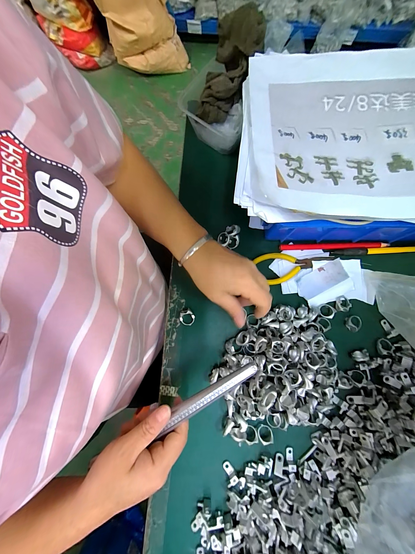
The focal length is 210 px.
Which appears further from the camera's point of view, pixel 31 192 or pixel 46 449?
pixel 46 449

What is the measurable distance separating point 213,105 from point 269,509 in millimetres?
533

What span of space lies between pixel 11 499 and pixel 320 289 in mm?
372

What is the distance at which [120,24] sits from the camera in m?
1.158

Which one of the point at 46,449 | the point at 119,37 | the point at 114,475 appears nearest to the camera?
the point at 46,449

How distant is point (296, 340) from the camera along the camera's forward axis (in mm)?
284

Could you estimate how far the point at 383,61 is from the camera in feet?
0.772

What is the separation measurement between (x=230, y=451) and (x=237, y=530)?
8.1 centimetres

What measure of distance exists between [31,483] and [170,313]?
0.660ft

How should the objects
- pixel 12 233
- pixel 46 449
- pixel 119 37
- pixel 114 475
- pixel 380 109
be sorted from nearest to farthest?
pixel 12 233 < pixel 46 449 < pixel 114 475 < pixel 380 109 < pixel 119 37

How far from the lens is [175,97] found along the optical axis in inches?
51.89

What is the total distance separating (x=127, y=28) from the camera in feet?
3.821

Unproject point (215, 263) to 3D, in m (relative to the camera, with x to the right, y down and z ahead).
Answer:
(0.009, -0.016, 0.235)

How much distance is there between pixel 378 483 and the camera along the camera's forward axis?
0.220 m

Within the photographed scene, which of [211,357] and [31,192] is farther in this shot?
[211,357]

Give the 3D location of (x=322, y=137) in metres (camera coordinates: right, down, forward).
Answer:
(0.131, -0.159, 0.235)

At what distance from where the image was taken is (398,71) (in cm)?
23.5

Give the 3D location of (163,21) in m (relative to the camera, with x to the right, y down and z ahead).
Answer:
(-0.258, -1.506, 1.216)

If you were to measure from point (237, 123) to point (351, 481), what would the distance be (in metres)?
0.498

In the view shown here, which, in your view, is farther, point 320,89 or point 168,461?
point 320,89

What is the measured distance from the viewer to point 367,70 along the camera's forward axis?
237 mm

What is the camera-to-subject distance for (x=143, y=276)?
0.793 feet

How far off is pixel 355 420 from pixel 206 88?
1.611 feet
